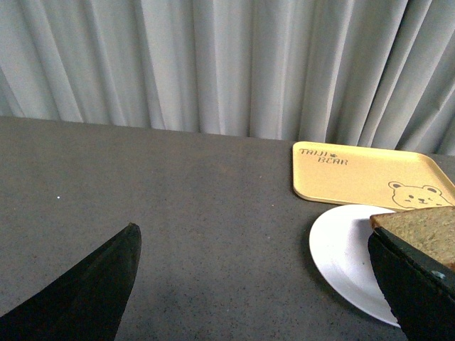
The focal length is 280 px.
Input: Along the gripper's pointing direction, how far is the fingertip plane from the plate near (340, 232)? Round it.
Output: 24 centimeters
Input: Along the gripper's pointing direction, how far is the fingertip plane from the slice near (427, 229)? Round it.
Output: 20 centimeters
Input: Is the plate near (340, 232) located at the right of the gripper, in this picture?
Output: yes
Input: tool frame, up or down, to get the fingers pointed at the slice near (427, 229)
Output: down
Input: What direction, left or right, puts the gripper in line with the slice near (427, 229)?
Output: right
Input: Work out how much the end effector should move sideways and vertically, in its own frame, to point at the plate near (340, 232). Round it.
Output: right 16 centimeters, down 22 centimeters
